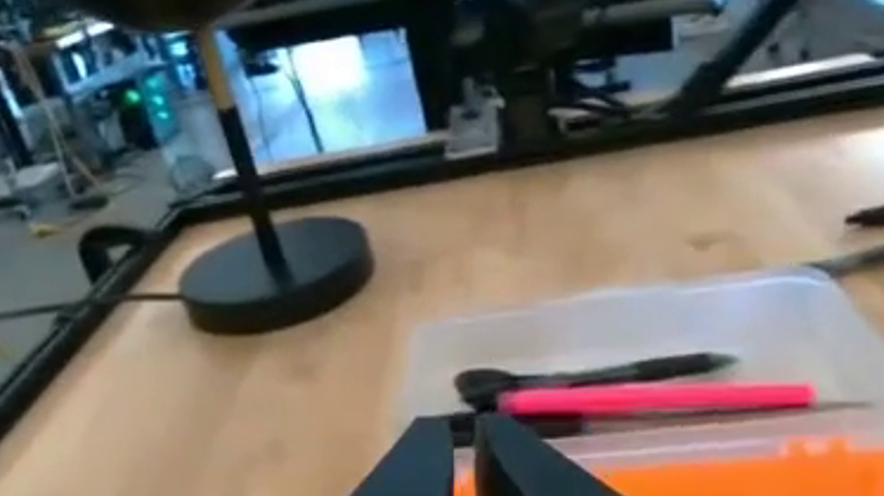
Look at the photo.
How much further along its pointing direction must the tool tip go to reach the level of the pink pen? ~222 mm.
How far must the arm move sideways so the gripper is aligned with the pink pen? 102 mm right.
